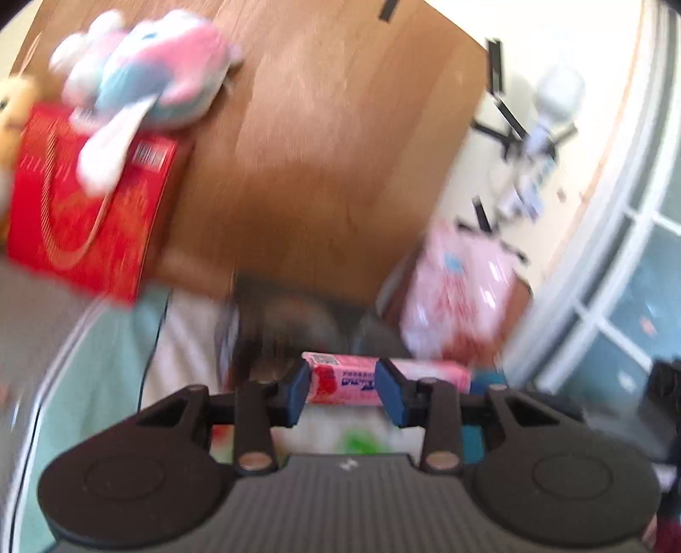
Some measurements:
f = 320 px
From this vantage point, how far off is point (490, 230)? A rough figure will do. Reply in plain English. Point (490, 230) lies at roughly 546mm from the camera.
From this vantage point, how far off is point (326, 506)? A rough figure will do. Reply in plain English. Point (326, 506) lies at roughly 43mm from the camera.
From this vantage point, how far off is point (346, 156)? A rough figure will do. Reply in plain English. Point (346, 156) lies at roughly 402mm from the camera.
